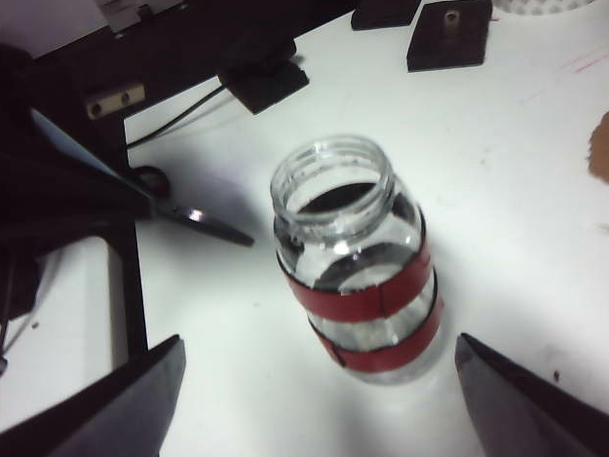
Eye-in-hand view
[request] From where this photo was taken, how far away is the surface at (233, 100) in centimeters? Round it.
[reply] 49 cm.
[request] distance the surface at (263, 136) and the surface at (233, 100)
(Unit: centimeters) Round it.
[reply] 9 cm.
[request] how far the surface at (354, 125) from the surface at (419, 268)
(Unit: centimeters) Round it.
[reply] 24 cm.
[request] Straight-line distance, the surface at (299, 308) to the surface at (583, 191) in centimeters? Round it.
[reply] 20 cm.
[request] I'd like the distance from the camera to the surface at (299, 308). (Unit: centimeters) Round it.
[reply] 30 cm.
